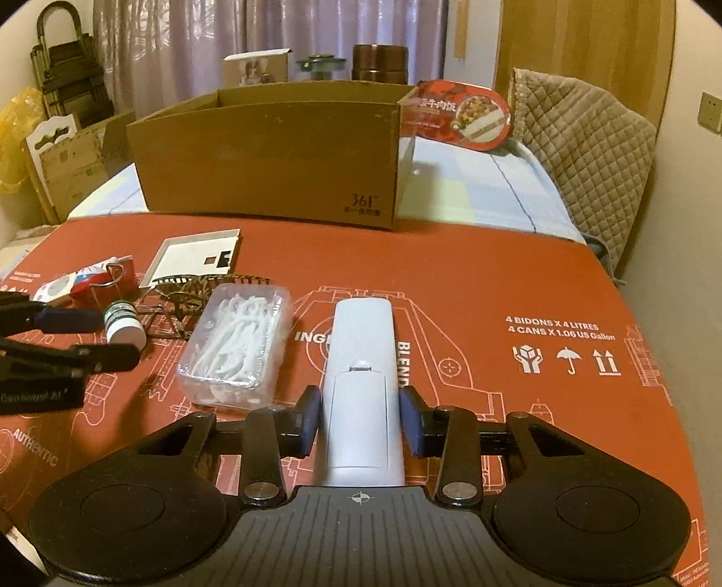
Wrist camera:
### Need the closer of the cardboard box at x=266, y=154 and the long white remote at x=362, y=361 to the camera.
long white remote

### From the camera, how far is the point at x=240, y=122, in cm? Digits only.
27.6

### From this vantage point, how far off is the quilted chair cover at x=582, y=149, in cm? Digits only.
57.4

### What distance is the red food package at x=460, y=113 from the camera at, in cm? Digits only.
53.8

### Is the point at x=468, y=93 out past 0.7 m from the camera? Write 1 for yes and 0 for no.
0

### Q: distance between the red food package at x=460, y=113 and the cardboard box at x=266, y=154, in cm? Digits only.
43.1

